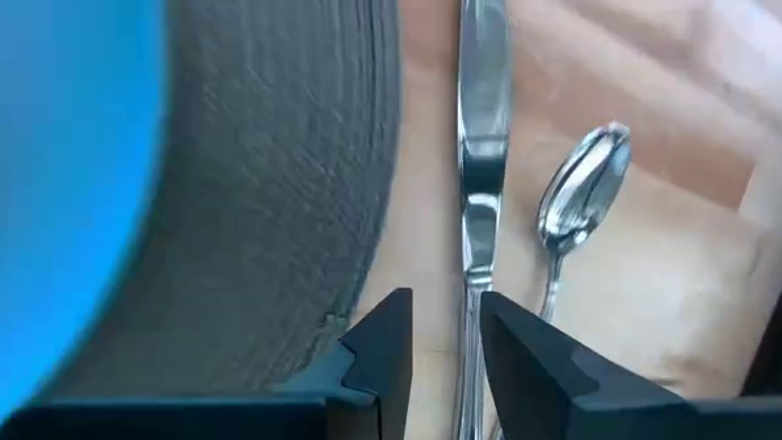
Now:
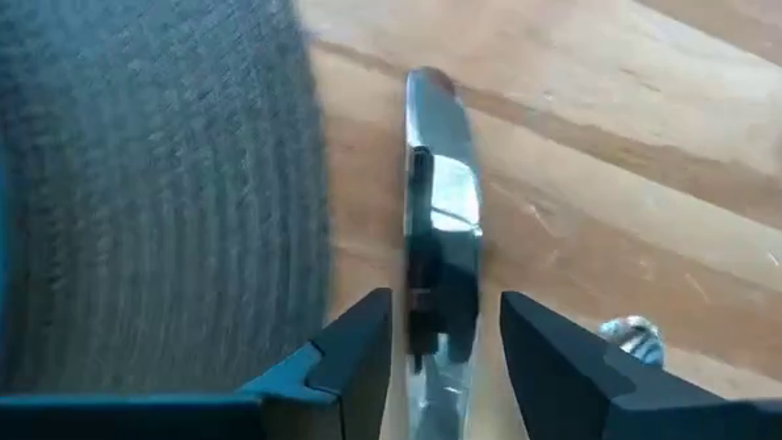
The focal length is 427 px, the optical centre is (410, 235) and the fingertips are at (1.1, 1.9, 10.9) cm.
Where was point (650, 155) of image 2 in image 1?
[612, 18]
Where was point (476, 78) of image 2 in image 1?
out of view
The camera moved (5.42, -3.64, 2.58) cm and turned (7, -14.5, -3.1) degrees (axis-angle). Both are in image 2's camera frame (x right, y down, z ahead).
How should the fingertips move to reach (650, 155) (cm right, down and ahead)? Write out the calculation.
Match in image 1: (612, 18)
Lens distortion: small
Without the rotation = (612, 18) rotated by (-7, 14.5, 3.1) degrees = (761, 65)
Disparity in x = 761 - 650 = 111 px
Pixels from centre = 761 - 410 = 351 px
Depth = (focal length * move right - pixels from centre * move ahead) / disparity = (427 * 5.42 - 351 * 2.58) / 111 = (2314.34 - 905.58) / 111 = 1408.76 / 111 = 12.7 cm
Right of the camera = (x - centre x) * depth / focal length = (650 - 410) * 12.7 / 427 = 7.1 cm
Down from the camera = (y - centre y) * depth / focal length = (155 - 235) * 12.7 / 427 = -2.4 cm
From the fingertips = (right, down, depth) - fingertips = (7.1, -2.4, 12.7) - (1.1, 1.9, 10.9) = (6.0, -4.3, 1.8) cm
If I closed now, would that point be between the fingertips? no
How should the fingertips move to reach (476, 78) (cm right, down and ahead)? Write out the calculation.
Match in image 1: out of view, so can't triangulate
Depth ~ 11.3 cm
Right of the camera = (x - centre x) * depth / focal length = (476 - 410) * 11.3 / 427 = 1.7 cm
Down from the camera = (y - centre y) * depth / focal length = (78 - 235) * 11.3 / 427 = -4.2 cm
From the fingertips = (right, down, depth) - fingertips = (1.7, -4.2, 11.3) - (1.1, 1.9, 10.9) = (0.6, -6.1, 0.4) cm
If I closed now, would that point be between the fingertips? no
